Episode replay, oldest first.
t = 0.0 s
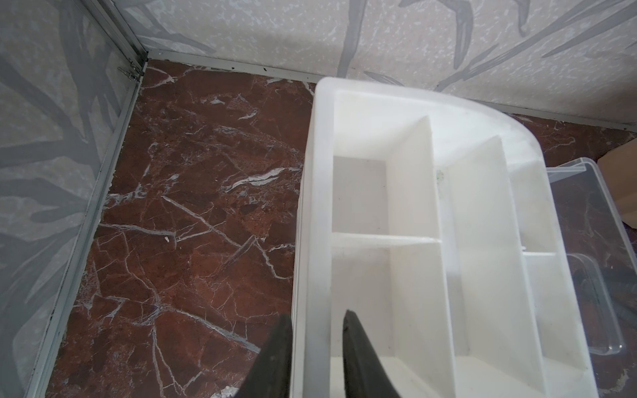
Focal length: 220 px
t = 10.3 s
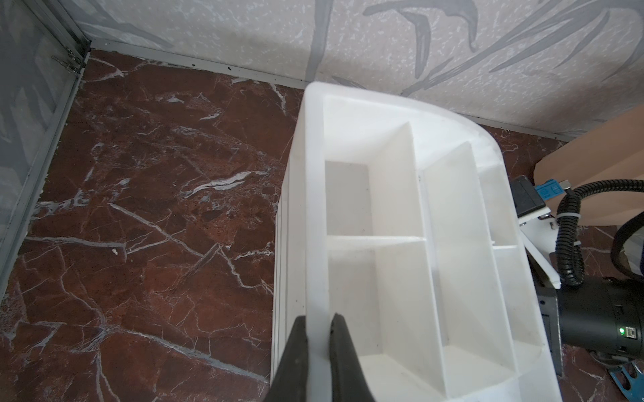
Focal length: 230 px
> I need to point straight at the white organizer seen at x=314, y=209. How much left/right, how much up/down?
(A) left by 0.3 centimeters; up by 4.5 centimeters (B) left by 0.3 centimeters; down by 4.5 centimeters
A
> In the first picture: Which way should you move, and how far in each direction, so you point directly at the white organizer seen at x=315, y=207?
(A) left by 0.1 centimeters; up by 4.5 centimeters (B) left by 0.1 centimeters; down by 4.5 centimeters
A
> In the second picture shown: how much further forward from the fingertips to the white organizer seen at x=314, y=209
1.5 centimeters
